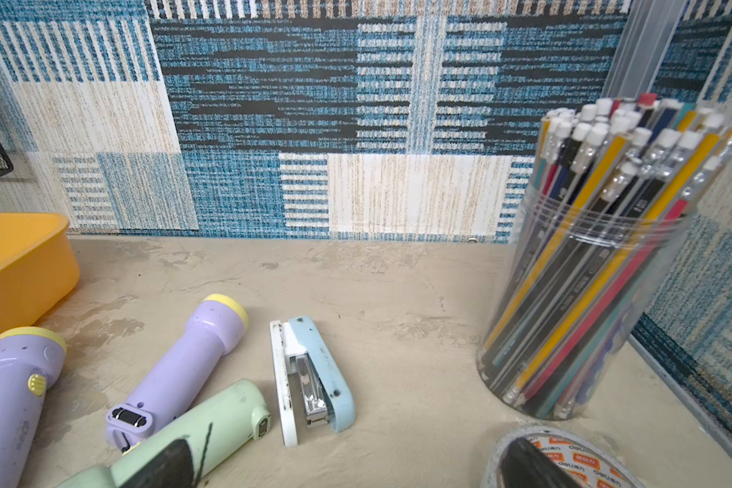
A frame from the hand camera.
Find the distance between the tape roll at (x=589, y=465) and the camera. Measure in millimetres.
199

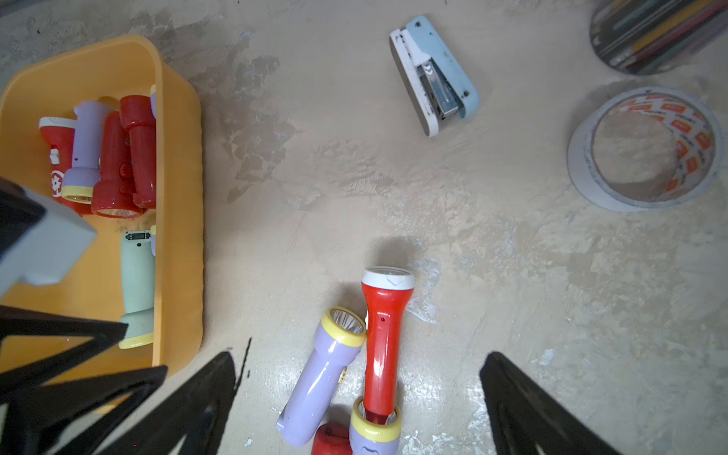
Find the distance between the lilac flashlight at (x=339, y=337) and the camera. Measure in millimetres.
227

